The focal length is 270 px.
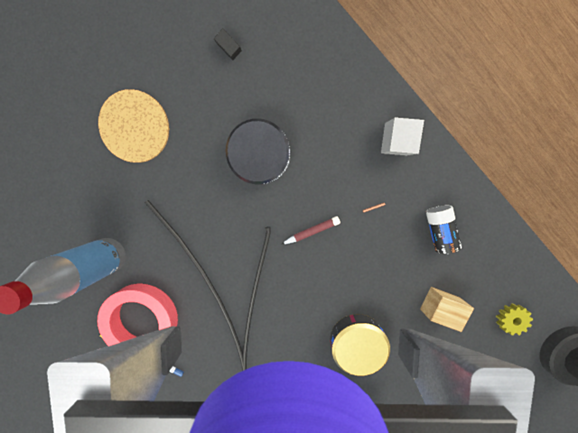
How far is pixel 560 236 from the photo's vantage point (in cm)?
103.5

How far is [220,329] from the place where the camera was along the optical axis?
42.9cm

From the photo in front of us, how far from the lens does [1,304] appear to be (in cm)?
26.6

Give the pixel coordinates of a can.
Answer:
(257, 151)

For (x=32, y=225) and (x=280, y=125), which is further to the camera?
(x=32, y=225)

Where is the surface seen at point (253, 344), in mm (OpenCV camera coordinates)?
(-58, 206, 432)

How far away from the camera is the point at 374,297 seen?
0.414 m

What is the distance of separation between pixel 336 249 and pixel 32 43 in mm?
512

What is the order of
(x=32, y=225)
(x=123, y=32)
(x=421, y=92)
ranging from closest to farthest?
(x=123, y=32)
(x=32, y=225)
(x=421, y=92)

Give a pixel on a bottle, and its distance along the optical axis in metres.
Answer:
(62, 275), 0.304 metres

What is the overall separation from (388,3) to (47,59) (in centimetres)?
101.4

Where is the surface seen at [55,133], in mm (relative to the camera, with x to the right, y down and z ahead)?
(-336, -119, 385)

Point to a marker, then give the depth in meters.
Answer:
(312,230), 0.388 meters

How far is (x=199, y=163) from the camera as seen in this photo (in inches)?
15.24

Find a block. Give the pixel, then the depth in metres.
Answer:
(402, 136), 0.339 metres

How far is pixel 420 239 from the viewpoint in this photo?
398 millimetres

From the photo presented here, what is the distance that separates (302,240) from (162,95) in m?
0.286

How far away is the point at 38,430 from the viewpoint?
468 mm

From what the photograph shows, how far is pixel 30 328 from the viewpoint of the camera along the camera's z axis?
0.436 meters

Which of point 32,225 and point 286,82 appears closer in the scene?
point 286,82

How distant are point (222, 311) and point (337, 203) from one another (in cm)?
24.3

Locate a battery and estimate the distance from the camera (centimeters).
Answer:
(443,229), 36.3 centimeters
